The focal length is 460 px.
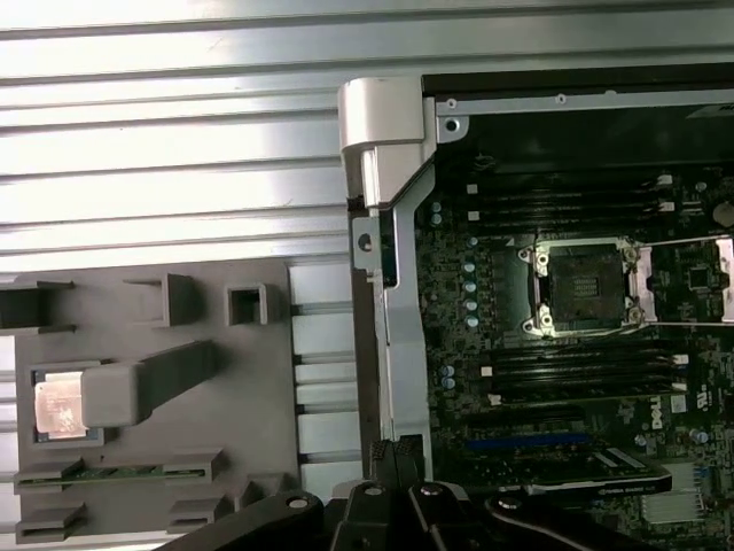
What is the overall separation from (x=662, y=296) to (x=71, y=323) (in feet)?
1.533

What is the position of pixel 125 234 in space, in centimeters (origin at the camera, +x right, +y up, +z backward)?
(-19.5, 3.8, -36.7)

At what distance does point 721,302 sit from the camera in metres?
0.345

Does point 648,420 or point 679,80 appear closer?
point 679,80

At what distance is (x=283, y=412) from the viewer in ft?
1.181

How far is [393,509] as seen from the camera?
0.330ft

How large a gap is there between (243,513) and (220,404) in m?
0.278

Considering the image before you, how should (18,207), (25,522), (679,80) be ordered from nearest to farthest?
1. (679,80)
2. (25,522)
3. (18,207)

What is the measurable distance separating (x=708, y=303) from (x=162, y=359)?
0.400 meters

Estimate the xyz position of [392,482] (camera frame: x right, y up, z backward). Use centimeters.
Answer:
(0.8, -5.6, -12.6)

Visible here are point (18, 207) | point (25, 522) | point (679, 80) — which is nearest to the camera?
point (679, 80)

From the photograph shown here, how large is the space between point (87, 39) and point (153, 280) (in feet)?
0.712

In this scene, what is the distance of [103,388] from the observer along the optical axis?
21.9 centimetres

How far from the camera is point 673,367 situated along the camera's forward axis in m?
0.341

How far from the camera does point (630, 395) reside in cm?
33.1

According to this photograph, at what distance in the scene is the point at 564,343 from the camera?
34.8 cm

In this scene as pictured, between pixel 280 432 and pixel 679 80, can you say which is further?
pixel 280 432

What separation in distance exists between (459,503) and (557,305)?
10.84 inches

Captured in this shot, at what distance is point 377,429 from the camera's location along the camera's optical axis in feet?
1.139

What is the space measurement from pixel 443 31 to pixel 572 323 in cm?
25.8

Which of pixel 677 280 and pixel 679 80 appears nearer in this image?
pixel 679 80

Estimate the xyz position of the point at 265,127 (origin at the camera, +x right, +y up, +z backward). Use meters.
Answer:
(-0.082, 0.125, -0.369)

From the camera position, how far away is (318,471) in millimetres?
363
